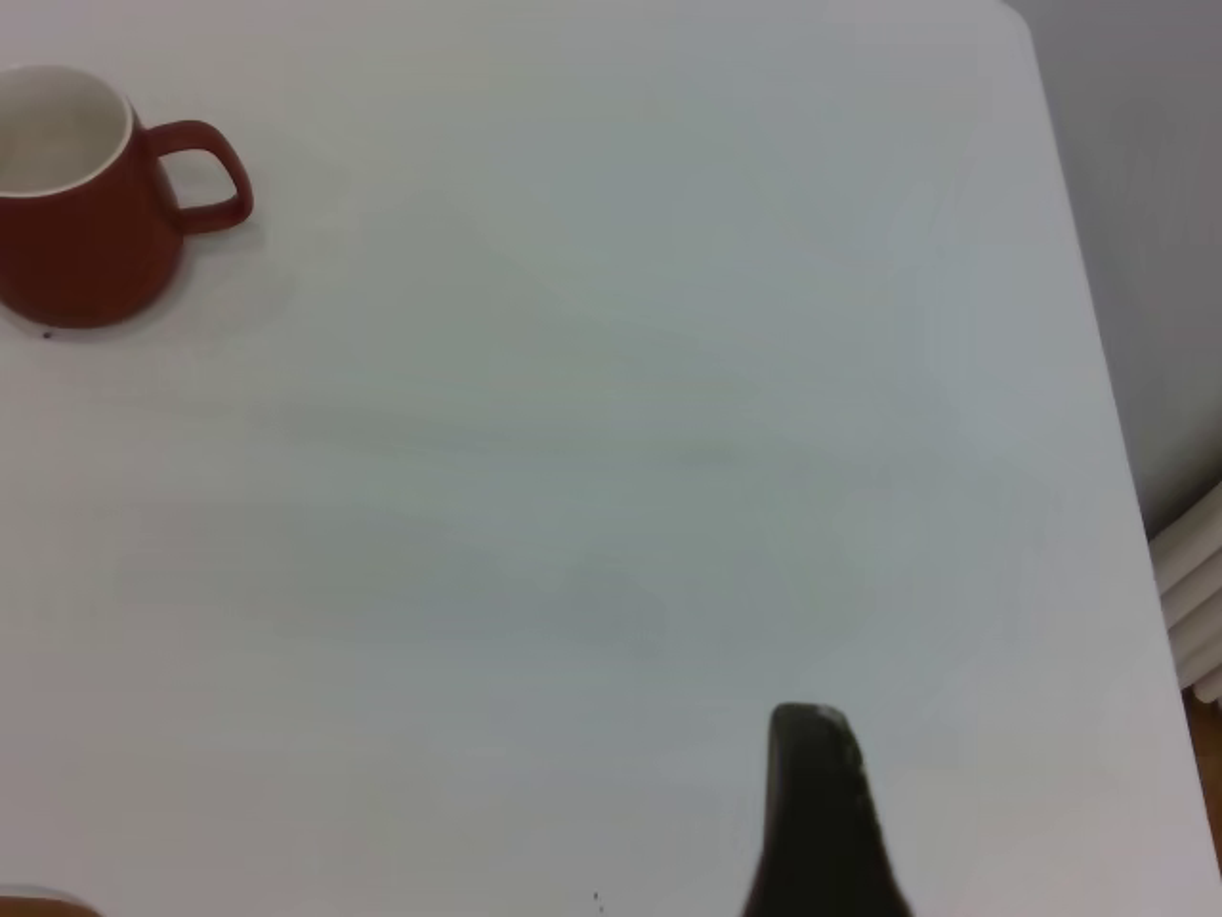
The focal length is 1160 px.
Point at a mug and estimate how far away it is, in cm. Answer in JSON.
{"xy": [96, 224], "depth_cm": 48.6}
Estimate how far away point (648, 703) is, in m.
0.479
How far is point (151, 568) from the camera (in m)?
0.488
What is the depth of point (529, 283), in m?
0.583
